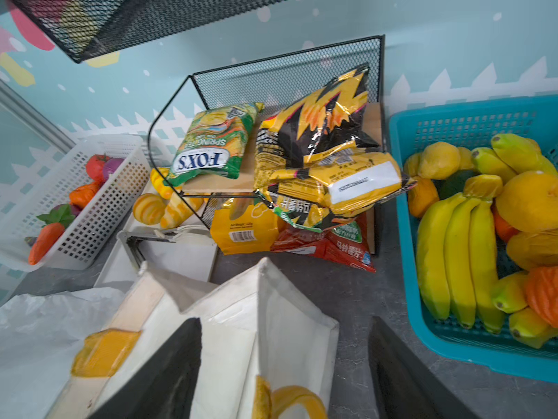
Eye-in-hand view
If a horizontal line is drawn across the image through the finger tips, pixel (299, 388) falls below it.
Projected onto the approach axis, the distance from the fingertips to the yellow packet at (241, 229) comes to 27.3 centimeters.
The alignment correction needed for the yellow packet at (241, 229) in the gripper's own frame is 6.8 centimeters to the left and 13.2 centimeters down.
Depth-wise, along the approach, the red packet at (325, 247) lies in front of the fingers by 24.5 centimeters.
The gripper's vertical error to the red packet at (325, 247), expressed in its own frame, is 14.6 centimeters down.
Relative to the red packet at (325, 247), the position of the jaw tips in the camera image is lower.
